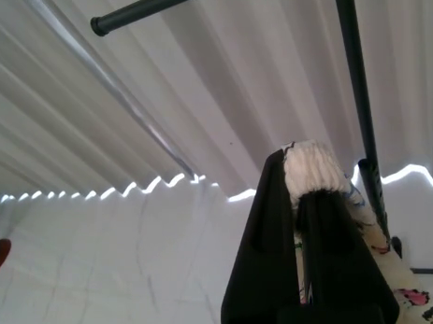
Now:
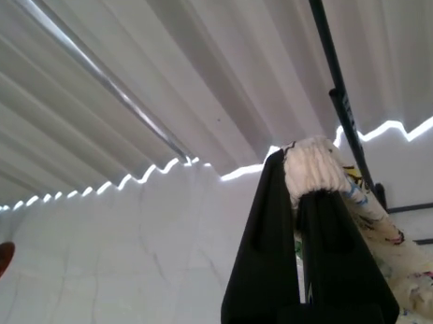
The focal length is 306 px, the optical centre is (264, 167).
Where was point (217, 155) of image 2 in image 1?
[225, 176]
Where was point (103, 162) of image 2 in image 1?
[108, 168]
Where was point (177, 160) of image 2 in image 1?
[183, 175]
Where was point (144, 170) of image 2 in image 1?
[149, 181]
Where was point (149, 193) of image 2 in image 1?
[151, 207]
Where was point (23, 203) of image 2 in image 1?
[29, 195]
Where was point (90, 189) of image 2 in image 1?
[93, 192]
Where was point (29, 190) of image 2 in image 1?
[33, 185]
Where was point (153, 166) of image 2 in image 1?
[159, 178]
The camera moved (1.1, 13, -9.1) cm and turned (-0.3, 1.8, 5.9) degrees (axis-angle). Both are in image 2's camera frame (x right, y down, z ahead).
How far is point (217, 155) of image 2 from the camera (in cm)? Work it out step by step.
In image 1: (225, 176)
Lens distortion: small
Without the rotation = (225, 176) rotated by (0.3, -1.8, -5.9) degrees = (216, 179)
Parallax in y = 179 - 155 = 24 px
Pixels from centre = 179 - 167 = 12 px
Depth = (focal length * move down - pixels from centre * move ahead) / parallax = (306 * 13 - 12 * (-9.1)) / 24 = (3978 - (-109.2)) / 24 = 4087.2 / 24 = 170.3 cm
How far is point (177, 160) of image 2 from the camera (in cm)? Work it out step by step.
In image 1: (183, 175)
Lens distortion: small
Without the rotation = (183, 175) rotated by (0.3, -1.8, -5.9) degrees = (174, 182)
Parallax in y = 182 - 160 = 22 px
Pixels from centre = 182 - 167 = 15 px
Depth = (focal length * move down - pixels from centre * move ahead) / parallax = (306 * 13 - 15 * (-9.1)) / 22 = (3978 - (-136.5)) / 22 = 4114.5 / 22 = 187.0 cm
